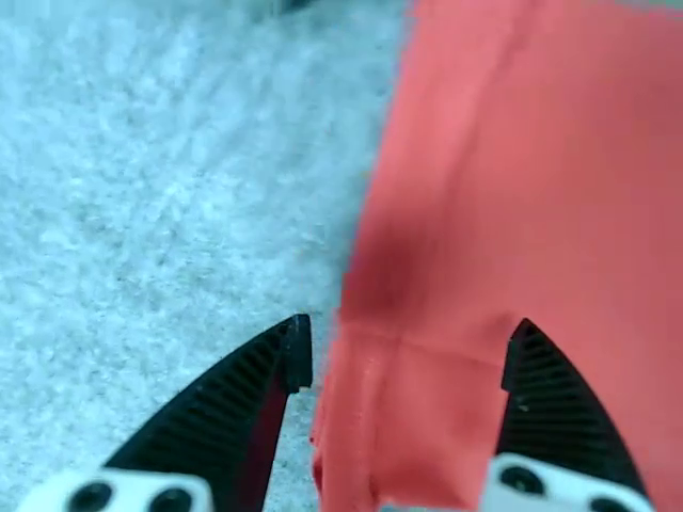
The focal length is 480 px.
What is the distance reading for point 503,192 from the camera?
4.87 inches

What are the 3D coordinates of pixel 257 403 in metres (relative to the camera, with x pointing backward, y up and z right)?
(-0.095, -0.030, -0.014)

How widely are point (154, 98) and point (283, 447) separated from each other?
0.408ft

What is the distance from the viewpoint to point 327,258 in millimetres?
137

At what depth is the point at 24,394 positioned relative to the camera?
167 millimetres

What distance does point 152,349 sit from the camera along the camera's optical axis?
0.511ft

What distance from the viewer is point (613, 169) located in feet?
0.401

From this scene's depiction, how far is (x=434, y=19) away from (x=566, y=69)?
33mm

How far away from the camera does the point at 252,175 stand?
0.124 meters

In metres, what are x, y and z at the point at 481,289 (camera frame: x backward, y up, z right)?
(-0.136, -0.011, 0.043)

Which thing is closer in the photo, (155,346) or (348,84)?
(348,84)

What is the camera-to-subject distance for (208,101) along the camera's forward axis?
0.376ft

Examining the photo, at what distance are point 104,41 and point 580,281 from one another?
0.135m

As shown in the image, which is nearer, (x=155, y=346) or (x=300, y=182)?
(x=300, y=182)

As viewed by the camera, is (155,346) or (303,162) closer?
(303,162)

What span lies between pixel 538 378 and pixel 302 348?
0.053 metres

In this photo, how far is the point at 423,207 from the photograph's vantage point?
0.126 m

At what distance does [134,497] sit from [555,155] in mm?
114

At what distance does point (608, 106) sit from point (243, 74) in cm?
8.5

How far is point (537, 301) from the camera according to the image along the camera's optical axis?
0.138 metres

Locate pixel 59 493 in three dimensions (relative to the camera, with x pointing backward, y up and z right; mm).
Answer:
(-71, -36, -39)
